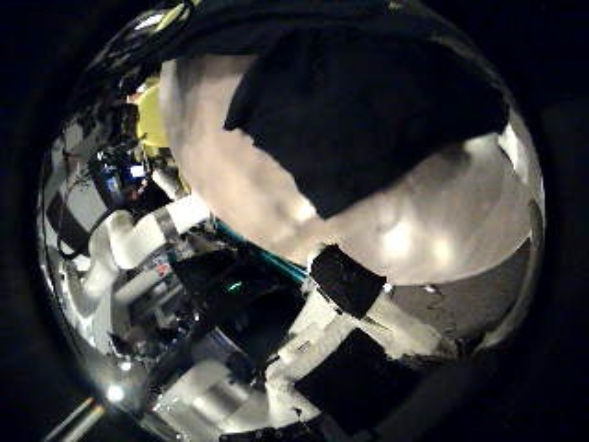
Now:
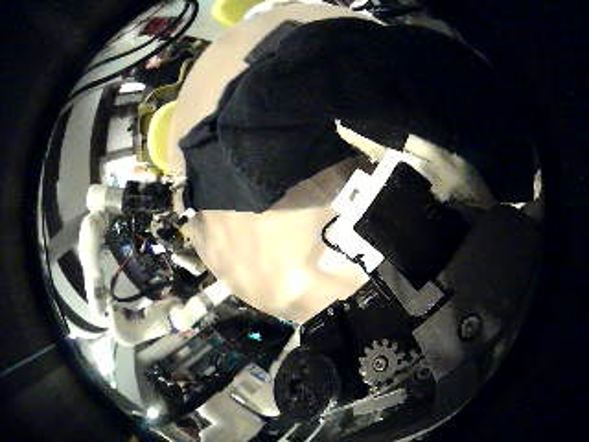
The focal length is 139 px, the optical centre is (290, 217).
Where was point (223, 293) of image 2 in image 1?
[195, 213]
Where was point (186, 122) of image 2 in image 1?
out of view
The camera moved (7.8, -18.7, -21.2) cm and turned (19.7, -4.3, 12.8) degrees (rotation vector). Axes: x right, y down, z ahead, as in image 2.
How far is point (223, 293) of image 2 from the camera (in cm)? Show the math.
Same point in image 1: (195, 213)
Lens distortion: too large to triangulate
Estimated depth: about 56.5 cm
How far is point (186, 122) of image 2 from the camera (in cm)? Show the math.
Same point in image 1: out of view, so can't triangulate
Estimated depth: about 33.7 cm
